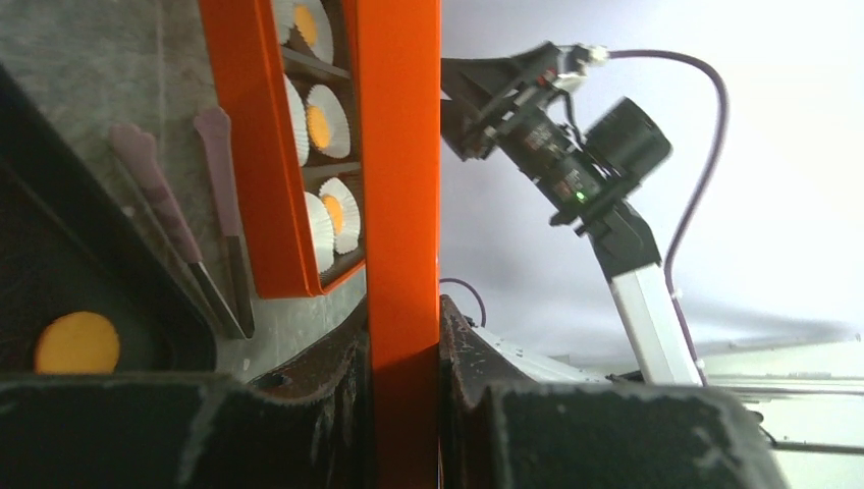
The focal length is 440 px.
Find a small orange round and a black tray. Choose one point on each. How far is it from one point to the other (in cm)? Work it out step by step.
Small orange round: pixel (79, 340), depth: about 22.7 cm
Black tray: pixel (79, 264), depth: about 23.6 cm
Gap in the image plane: about 4.0 cm
Depth gap = 23.6 - 22.7 = 0.9 cm
Straight-line distance = sqrt(gap in the image plane^2 + depth gap^2) = sqrt(4.0^2 + 0.9^2) = 4.1 cm
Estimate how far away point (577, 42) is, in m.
0.668
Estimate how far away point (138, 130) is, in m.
0.250
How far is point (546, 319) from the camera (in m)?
0.856
